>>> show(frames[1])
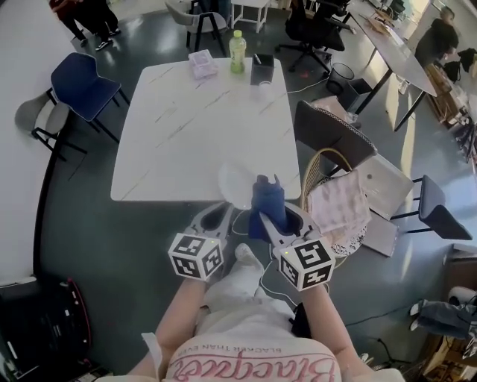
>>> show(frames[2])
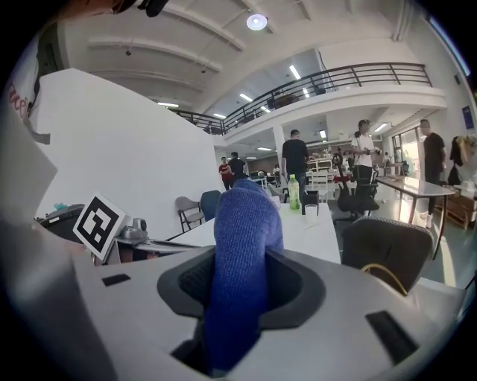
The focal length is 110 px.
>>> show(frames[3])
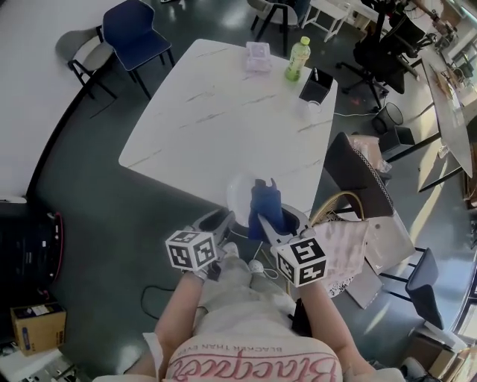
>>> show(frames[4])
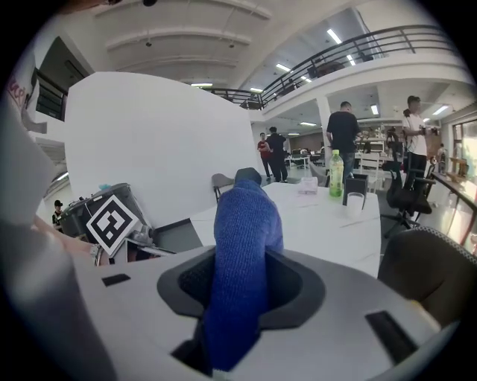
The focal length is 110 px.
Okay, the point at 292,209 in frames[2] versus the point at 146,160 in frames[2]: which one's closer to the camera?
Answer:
The point at 292,209 in frames[2]
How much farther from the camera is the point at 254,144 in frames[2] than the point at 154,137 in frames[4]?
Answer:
4.15 m
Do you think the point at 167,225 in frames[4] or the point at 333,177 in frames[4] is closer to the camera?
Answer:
The point at 333,177 in frames[4]
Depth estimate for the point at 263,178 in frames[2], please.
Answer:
7.40 m
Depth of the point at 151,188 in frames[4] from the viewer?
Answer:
1.59 m
